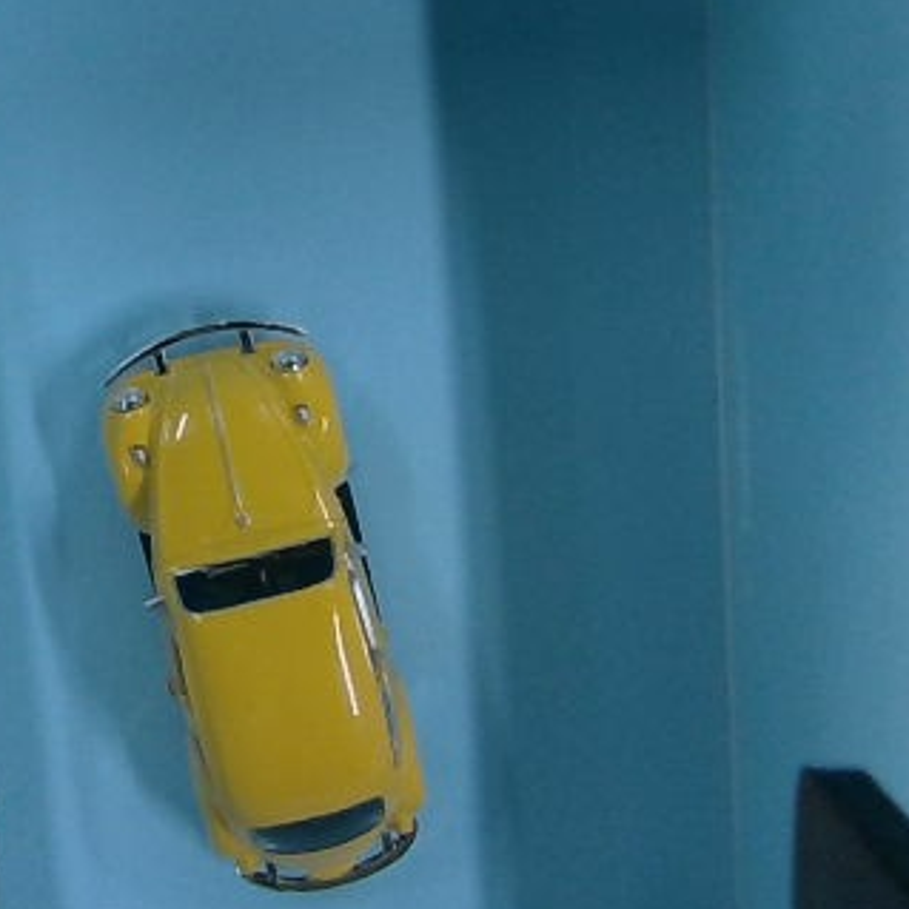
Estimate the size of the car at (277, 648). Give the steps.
Real span ≈ 11.8 cm
Opposite edges: (197, 326), (336, 884)
Span in pixels = √((336 − 197)² + (884 − 326)²) = 575 px
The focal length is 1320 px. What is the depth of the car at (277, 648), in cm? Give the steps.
Distance from the camera = focal length × real span / span in pixels = 1320 × 11.8 / 575 = 27.1 cm
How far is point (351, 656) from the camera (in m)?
0.24
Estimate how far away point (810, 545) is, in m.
0.26
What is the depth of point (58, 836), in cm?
29.1
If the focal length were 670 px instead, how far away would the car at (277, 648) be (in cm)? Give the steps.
Distance from the camera = focal length × real span / span in pixels = 670 × 11.8 / 575 = 13.7 cm
